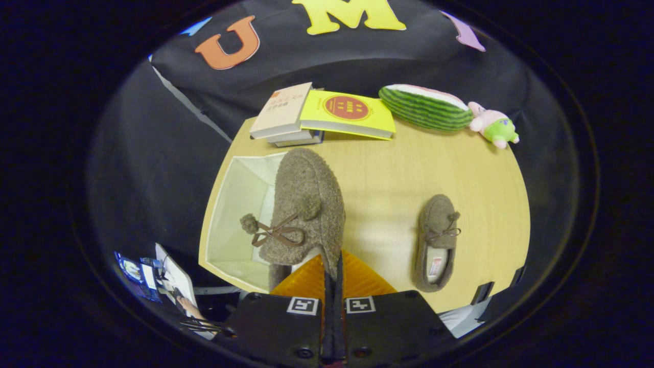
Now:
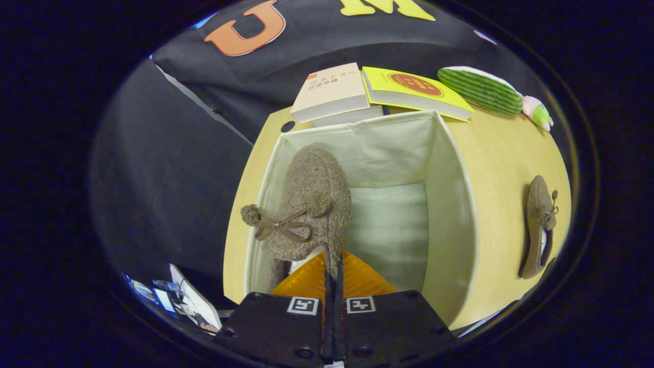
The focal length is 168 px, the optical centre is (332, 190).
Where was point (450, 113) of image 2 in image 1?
[370, 133]
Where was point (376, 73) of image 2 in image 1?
[315, 98]
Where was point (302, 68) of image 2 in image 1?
[273, 83]
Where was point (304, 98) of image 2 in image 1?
[261, 120]
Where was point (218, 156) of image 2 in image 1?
[202, 151]
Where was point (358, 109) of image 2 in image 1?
[295, 131]
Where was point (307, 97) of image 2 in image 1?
[263, 119]
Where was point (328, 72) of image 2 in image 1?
[287, 92]
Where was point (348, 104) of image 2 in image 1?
[285, 129]
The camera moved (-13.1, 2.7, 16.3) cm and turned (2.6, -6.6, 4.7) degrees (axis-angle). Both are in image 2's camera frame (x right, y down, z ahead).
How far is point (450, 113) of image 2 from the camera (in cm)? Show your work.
In image 1: (370, 133)
Lens distortion: too large to triangulate
Depth ≈ 27.4 cm
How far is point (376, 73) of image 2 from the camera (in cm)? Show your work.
In image 1: (315, 98)
Lens distortion: too large to triangulate
Depth ≈ 30.4 cm
